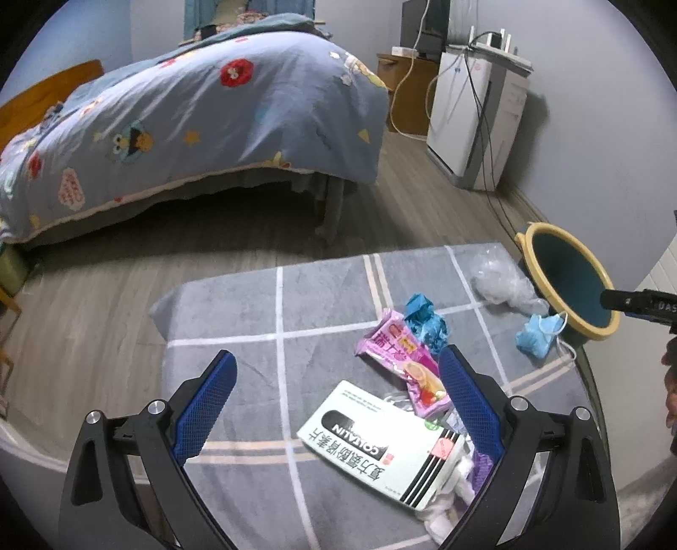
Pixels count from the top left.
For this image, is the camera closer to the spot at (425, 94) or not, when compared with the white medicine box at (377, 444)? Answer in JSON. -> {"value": false}
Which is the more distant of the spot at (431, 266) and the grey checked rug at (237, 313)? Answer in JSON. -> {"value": "spot at (431, 266)"}
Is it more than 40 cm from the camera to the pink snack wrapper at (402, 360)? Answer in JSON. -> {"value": false}
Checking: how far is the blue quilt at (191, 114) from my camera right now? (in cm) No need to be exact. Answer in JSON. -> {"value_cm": 45}
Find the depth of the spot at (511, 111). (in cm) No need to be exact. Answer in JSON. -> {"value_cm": 69}
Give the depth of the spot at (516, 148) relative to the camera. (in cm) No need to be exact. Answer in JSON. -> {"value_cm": 84}
